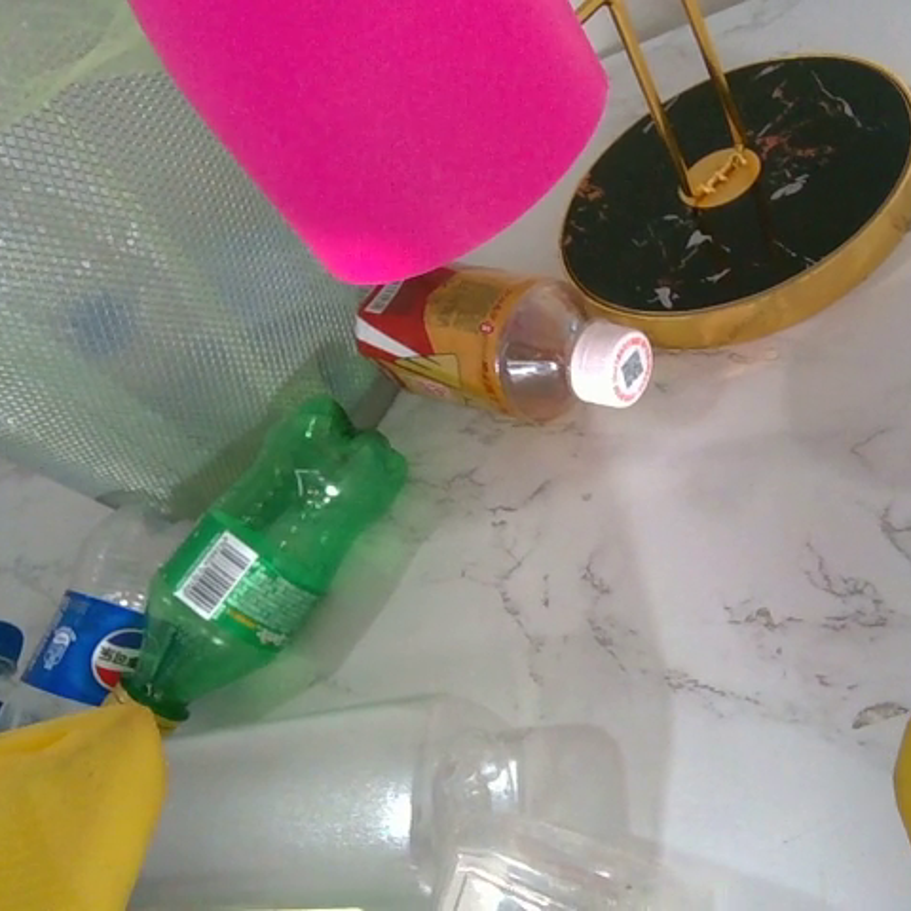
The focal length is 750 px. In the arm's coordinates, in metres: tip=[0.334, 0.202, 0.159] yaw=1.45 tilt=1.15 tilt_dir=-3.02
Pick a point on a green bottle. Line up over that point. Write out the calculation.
Green bottle: pixel (260, 551)
Spot straight below the gripper: (798, 898)
Error right in the picture ≈ -0.169 m
Error up in the picture ≈ 0.123 m
Picture right, in the arm's axes = (cos(yaw), sin(yaw)) = (cos(1.45), sin(1.45)) = (0.121, 0.993)
Picture up, in the arm's axes = (-sin(yaw), cos(yaw)) = (-0.993, 0.121)
Move = error right * picture right + error up * picture up = -0.169 * (0.121, 0.993) + 0.123 * (-0.993, 0.121) = (-0.143, -0.153) m
Goal = tip + move = (0.334, 0.202) + (-0.143, -0.153) = (0.191, 0.049) m
Distance to move = sqrt((-0.143)^2 + (-0.153)^2) = 0.209 m
Already lined up (within 0.02 m)? 0.209 >= 0.02, so no
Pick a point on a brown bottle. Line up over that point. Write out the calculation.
Brown bottle: pixel (488, 342)
Spot straight below the gripper: (798, 898)
Error right in the picture ≈ -0.063 m
Error up in the picture ≈ 0.182 m
Picture right, in the arm's axes = (cos(yaw), sin(yaw)) = (cos(1.45), sin(1.45)) = (0.121, 0.993)
Picture up, in the arm's axes = (-sin(yaw), cos(yaw)) = (-0.993, 0.121)
Move = error right * picture right + error up * picture up = -0.063 * (0.121, 0.993) + 0.182 * (-0.993, 0.121) = (-0.188, -0.041) m
Goal = tip + move = (0.334, 0.202) + (-0.188, -0.041) = (0.146, 0.161) m
Distance to move = sqrt((-0.188)^2 + (-0.041)^2) = 0.192 m
Already lined up (within 0.02 m)? 0.192 >= 0.02, so no
